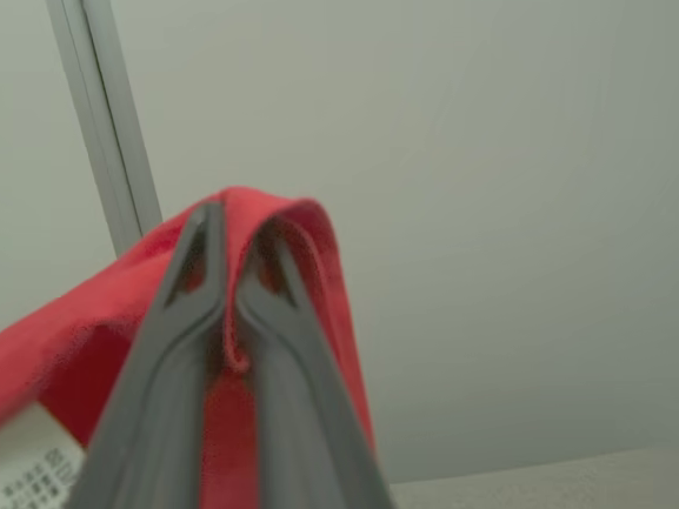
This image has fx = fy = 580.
How far off is the spot at pixel <633, 322> from whoever took this picture? In m, please.
From the look of it, the spot at pixel <633, 322> is 0.750 m from the camera.

Relative to the camera, is the single strip @ <88, 41> farther off than the spot at pixel <540, 489>? Return a boolean.
true

Tell me how far into the scene the spot at pixel <132, 45> sits, measured from the camera. In m, please.
The distance between the lens and the spot at pixel <132, 45> is 0.599 m.

Report the depth value at the spot at pixel <25, 259>. In m, please.
Along the camera's viewing axis, the spot at pixel <25, 259> is 0.680 m out.

Does the spot at pixel <347, 73> sit beyond the 0.4 m mark from the camera? Return a boolean.
true

